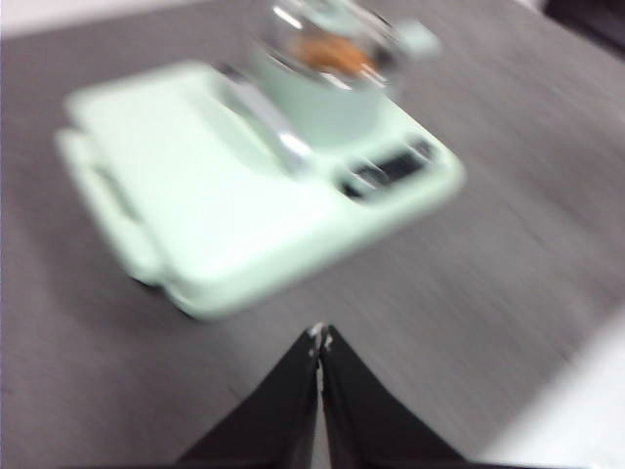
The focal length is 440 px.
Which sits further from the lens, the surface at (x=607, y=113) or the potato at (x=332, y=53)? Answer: The surface at (x=607, y=113).
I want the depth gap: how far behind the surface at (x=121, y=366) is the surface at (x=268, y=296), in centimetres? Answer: About 5.8 centimetres.
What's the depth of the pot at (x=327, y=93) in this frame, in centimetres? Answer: About 42.8 centimetres.
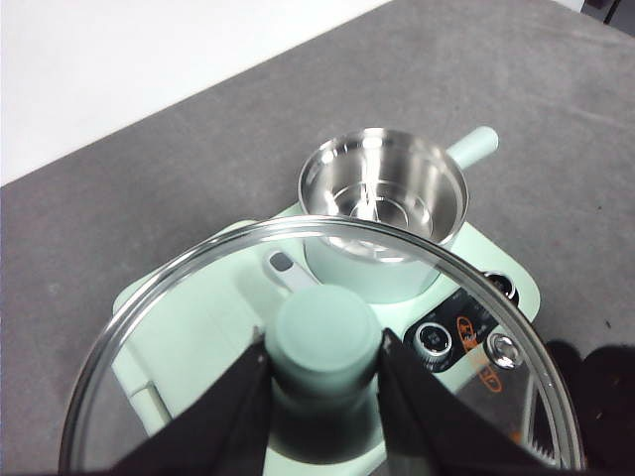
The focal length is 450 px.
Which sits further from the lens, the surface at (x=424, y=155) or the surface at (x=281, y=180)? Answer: The surface at (x=281, y=180).
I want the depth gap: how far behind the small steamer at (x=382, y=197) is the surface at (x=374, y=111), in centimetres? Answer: About 22.4 centimetres.
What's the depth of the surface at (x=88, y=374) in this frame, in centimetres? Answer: About 14.5 centimetres.
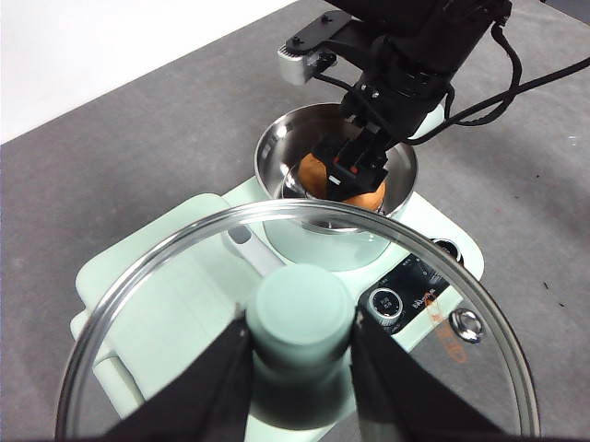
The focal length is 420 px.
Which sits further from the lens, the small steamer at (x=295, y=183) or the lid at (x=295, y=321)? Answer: The small steamer.
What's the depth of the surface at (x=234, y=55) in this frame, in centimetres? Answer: About 70.6 centimetres.
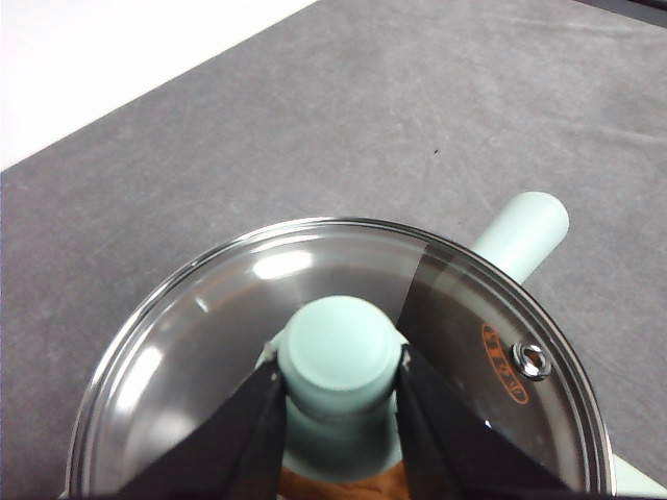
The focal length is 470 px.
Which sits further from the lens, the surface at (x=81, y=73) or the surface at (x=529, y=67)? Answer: The surface at (x=529, y=67).
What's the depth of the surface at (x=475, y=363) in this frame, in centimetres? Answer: About 16.3 centimetres.
